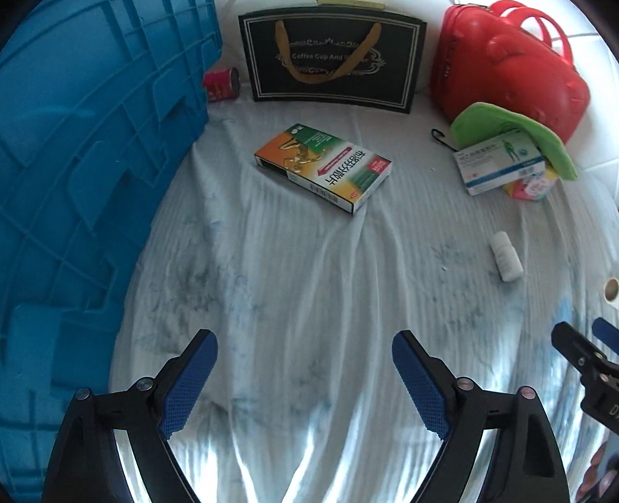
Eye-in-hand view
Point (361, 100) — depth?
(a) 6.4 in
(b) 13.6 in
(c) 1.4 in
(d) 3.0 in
b
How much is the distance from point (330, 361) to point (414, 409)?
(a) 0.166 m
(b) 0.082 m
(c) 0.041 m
b
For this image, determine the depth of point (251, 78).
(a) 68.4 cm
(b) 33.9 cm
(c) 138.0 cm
b
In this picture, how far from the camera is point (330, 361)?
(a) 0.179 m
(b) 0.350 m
a
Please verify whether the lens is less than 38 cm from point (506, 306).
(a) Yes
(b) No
a
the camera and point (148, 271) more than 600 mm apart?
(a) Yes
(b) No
b
